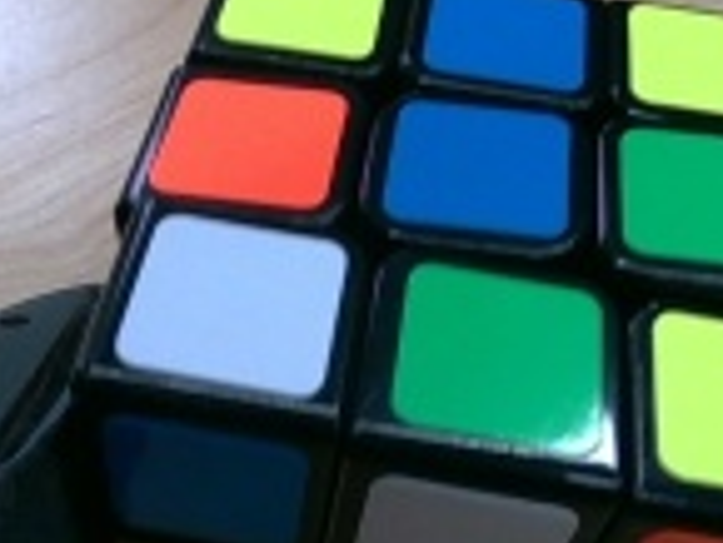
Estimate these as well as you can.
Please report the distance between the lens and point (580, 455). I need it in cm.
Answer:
Approximately 7.0 cm
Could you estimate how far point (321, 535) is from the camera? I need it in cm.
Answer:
Approximately 7.6 cm
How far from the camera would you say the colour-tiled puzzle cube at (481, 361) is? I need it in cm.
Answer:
Approximately 7.4 cm
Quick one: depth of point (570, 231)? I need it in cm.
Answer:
Approximately 8.2 cm
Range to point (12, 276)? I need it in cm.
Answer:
Approximately 15.0 cm
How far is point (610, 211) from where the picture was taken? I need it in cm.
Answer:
Approximately 8.4 cm
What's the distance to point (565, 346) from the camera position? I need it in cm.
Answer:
Approximately 7.5 cm
